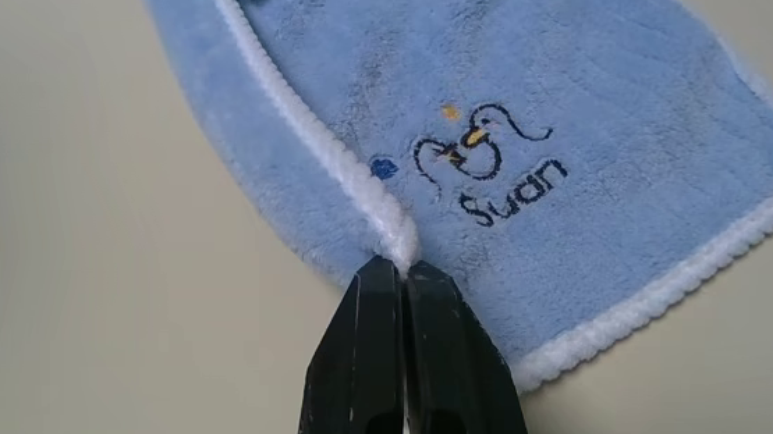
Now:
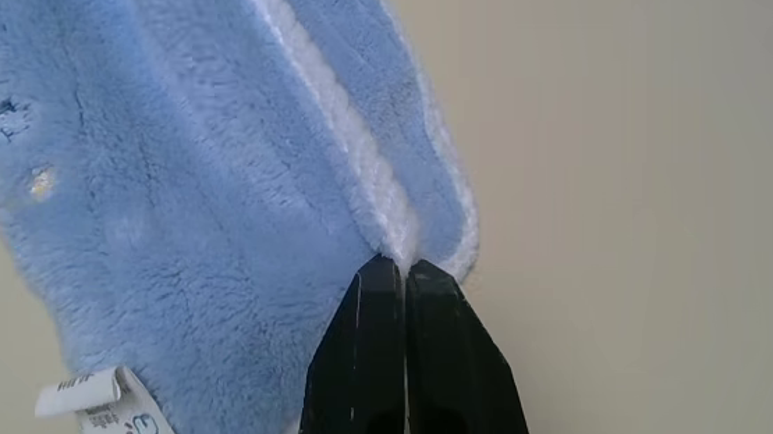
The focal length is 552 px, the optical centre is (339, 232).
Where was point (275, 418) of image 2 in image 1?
hidden
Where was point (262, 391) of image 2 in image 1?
hidden
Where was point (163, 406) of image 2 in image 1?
hidden
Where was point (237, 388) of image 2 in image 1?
hidden
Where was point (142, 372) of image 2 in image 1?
hidden
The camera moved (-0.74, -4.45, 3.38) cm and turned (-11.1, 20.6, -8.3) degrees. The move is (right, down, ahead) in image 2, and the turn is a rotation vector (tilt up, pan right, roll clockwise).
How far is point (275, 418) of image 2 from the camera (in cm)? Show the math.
Match in image 1: hidden, so can't triangulate
Estimated depth ≈ 12.6 cm
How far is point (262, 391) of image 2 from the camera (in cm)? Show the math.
Match in image 1: hidden, so can't triangulate
Estimated depth ≈ 12.6 cm
